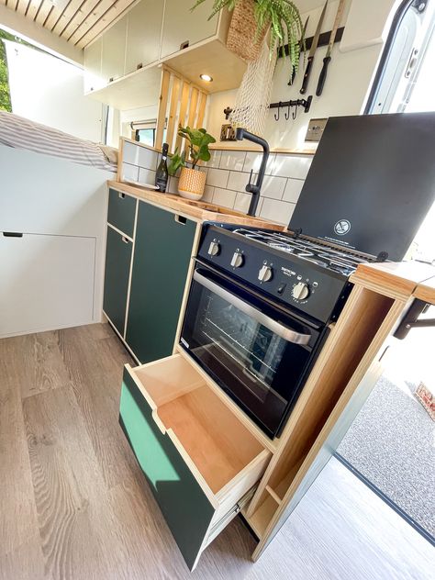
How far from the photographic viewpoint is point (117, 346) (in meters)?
1.59

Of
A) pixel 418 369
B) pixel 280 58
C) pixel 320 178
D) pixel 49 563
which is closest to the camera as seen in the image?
pixel 49 563

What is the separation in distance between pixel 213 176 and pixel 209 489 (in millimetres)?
1645

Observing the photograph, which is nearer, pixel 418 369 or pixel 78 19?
pixel 418 369

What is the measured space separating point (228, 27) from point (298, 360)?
1467 millimetres

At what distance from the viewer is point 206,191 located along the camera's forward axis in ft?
5.47

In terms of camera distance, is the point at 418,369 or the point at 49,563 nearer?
the point at 49,563

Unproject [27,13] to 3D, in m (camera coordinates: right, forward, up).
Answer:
(-2.00, 2.46, 2.92)

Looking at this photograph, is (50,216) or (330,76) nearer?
(330,76)

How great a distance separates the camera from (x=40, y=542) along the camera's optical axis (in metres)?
0.71

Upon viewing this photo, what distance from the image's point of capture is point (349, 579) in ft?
2.54

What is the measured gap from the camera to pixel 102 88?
84.7 inches

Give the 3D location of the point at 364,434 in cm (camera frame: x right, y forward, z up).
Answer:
(85, 134, -83)

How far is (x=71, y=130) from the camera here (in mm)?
3367

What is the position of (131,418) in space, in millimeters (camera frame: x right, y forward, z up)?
(-303, 823, -456)

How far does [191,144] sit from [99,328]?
1.46 m

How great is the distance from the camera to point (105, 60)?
2.11m

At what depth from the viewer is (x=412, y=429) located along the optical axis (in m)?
1.41

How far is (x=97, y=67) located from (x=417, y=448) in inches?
155

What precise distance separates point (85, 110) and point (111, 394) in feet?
12.7

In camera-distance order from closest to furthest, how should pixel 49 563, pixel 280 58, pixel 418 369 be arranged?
pixel 49 563 → pixel 280 58 → pixel 418 369

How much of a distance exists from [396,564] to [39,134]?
7.90ft

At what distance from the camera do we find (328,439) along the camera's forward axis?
61cm
